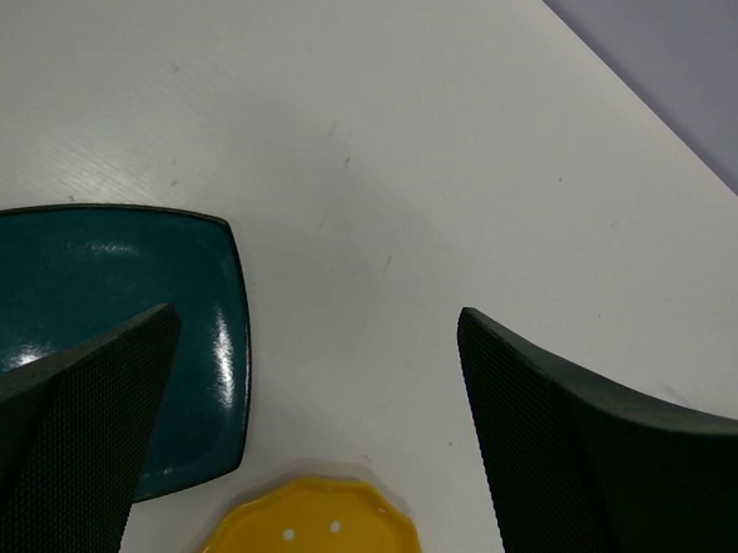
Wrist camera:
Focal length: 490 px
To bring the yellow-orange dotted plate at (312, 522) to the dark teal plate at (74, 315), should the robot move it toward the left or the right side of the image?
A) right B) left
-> B
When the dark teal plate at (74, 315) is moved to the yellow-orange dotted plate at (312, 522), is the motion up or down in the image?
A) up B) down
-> B
